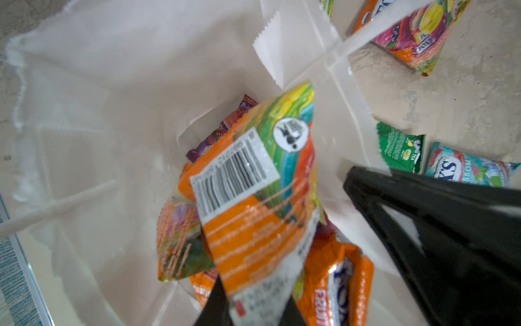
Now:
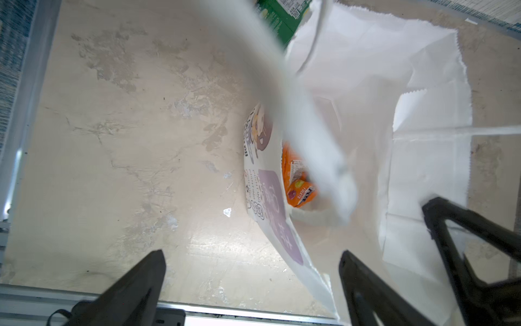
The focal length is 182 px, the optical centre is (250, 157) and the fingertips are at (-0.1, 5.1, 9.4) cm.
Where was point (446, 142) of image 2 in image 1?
[327, 81]
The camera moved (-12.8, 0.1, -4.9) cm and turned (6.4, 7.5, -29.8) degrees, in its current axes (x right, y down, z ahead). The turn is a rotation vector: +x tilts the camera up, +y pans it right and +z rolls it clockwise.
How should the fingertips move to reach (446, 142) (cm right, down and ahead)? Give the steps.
In image 1: (327, 81)
Lens distortion: small
Corrected for the turn = (327, 81) rotated by (-6.4, -7.5, 29.8) degrees = (320, 144)
Shift in x = 320 - 446 = -126 px
Pixels from centre = 320 - 250 = 70 px
Depth = (focal length × move right - pixels from centre × move ahead) / shift = (182 × (-12.8) - 70 × (-4.9)) / (-126) = (-2329.6 - (-343)) / (-126) = -1986.6 / (-126) = 15.8 cm
Right of the camera = (x - centre x) × depth / focal length = (446 - 250) × 15.8 / 182 = 17.0 cm
Down from the camera = (y - centre y) × depth / focal length = (142 - 157) × 15.8 / 182 = -1.3 cm
From the fingertips = (right, down, depth) - fingertips = (17.0, -1.3, 15.8) - (-0.1, 5.1, 9.4) = (17.1, -6.4, 6.4) cm
Between the fingers? no
